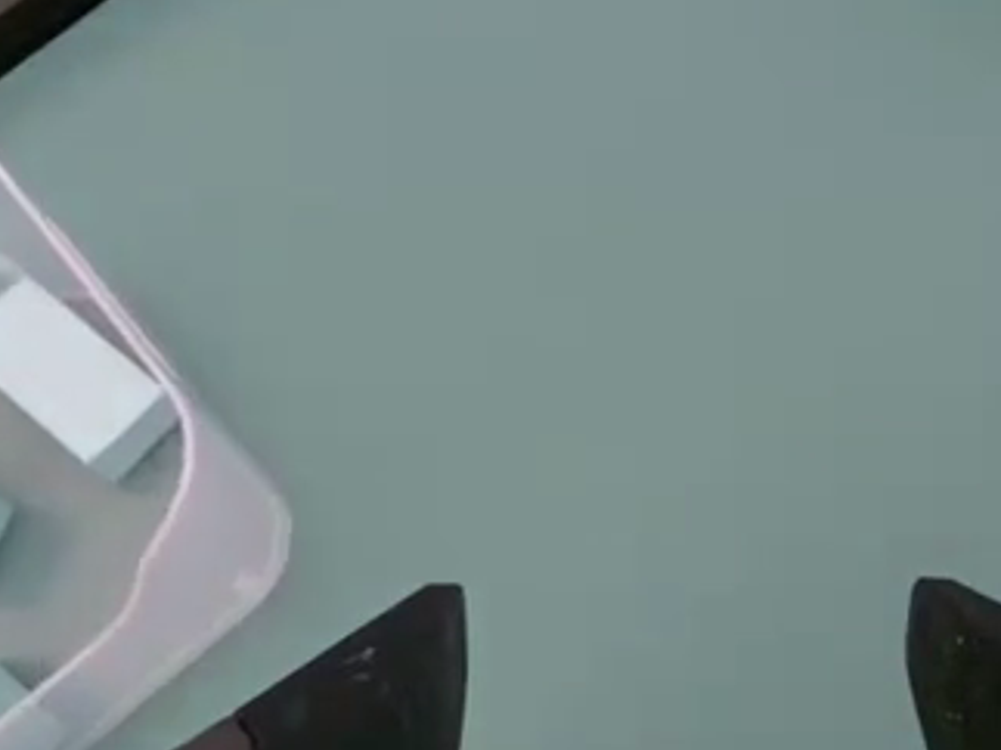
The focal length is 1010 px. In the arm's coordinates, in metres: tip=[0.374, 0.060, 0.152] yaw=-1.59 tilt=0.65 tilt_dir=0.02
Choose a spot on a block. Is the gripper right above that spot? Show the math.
Block: pixel (38, 351)
Where the gripper would land: (654, 711)
Error right in the picture ~ -0.171 m
Error up in the picture ~ 0.099 m
Picture right, in the arm's axes = (cos(yaw), sin(yaw)) = (cos(-1.59), sin(-1.59)) = (-0.019, -1.000)
Picture up, in the arm's axes = (-sin(yaw), cos(yaw)) = (1.000, -0.019)
Move = error right * picture right + error up * picture up = -0.171 * (-0.019, -1.000) + 0.099 * (1.000, -0.019) = (0.102, 0.169) m
Goal = tip + move = (0.374, 0.060) + (0.102, 0.169) = (0.476, 0.229) m
Length of the move = sqrt(0.102**2 + 0.169**2) = 0.197 m
Lined up (within 0.02 m)? 0.197 >= 0.02, so no
